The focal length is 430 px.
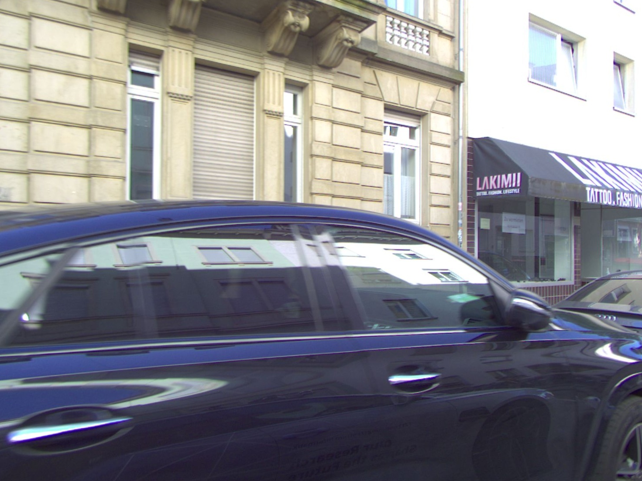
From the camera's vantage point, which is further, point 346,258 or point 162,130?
point 162,130

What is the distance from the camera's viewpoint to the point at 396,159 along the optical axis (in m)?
8.22

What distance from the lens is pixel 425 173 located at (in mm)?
8333

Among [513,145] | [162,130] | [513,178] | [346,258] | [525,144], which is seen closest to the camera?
[346,258]

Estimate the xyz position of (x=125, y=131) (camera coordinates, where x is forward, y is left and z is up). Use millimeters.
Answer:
(5539, 2579, 1385)

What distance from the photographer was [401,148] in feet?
29.5

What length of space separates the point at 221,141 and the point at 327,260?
500 centimetres

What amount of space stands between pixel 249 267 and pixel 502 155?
315 inches

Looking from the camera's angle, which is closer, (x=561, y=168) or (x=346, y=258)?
(x=346, y=258)

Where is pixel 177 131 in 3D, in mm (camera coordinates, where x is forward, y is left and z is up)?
(5603, 1904, 1385)

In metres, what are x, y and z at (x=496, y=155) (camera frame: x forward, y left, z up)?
(8.51, -3.36, 1.58)

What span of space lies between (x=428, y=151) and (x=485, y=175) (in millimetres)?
1326

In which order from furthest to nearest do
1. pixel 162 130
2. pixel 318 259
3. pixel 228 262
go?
pixel 162 130 > pixel 318 259 > pixel 228 262

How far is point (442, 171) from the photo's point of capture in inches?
337

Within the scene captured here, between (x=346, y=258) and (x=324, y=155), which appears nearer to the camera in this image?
(x=346, y=258)

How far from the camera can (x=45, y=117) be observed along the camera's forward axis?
482 cm

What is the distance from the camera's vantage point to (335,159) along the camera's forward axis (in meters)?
7.04

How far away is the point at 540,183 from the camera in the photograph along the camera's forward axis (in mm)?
8286

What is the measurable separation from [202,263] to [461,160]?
832 centimetres

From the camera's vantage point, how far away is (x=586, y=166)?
10.0 m

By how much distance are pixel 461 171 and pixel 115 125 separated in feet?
21.4

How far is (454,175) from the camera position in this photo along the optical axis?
8.79m

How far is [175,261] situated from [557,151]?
10.6 m
